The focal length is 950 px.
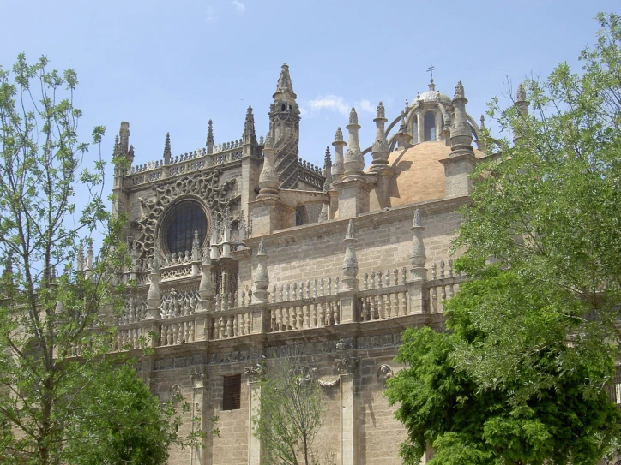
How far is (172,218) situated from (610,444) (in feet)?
120

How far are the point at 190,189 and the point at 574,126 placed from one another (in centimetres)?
3472

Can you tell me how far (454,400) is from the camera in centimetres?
1703

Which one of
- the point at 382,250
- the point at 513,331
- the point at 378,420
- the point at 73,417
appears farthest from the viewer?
the point at 382,250

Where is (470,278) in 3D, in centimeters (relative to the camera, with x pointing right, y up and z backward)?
(325, -94, -1938)

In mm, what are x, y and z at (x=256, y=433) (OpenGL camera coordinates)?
(-1245, -4606, -21810)

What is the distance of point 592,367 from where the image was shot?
51.1 feet

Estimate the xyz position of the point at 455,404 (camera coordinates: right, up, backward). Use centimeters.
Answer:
(258, -306, -1695)

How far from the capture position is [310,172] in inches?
1870

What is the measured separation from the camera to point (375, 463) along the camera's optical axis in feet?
68.6

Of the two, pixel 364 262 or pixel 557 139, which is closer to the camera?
pixel 557 139

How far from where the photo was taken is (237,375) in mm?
24013

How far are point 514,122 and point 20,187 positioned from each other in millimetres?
9252

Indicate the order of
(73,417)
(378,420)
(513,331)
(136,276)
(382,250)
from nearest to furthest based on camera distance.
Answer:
(513,331)
(73,417)
(378,420)
(382,250)
(136,276)

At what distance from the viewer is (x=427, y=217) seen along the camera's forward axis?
24923 millimetres

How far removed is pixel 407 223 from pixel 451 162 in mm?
1985

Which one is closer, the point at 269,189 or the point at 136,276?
the point at 269,189

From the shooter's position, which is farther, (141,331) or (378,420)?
(141,331)

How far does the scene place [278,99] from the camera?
4660 cm

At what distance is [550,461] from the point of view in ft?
54.5

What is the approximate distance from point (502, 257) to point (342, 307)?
25.6 feet

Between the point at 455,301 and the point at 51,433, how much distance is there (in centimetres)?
765

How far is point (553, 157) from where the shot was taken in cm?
1444
